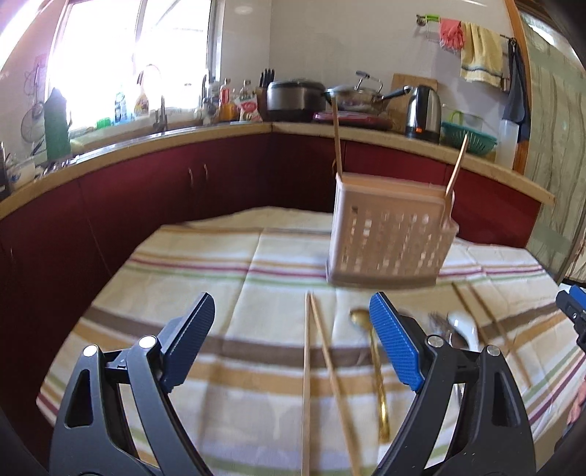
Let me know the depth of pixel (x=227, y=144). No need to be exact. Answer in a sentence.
The distance from the camera to pixel (x=227, y=144) is 75 cm.

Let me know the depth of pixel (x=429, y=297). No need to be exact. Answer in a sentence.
The distance from the camera to pixel (x=429, y=297) is 28 cm.

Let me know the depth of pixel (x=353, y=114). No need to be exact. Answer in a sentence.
The distance from the camera to pixel (x=353, y=114) is 80 cm.

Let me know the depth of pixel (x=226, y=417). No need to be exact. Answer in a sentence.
The distance from the camera to pixel (x=226, y=417) is 15 cm.

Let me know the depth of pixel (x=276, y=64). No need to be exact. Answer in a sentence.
The distance from the camera to pixel (x=276, y=64) is 131 cm.

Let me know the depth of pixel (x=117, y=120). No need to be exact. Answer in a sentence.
The distance from the camera to pixel (x=117, y=120) is 75 cm.

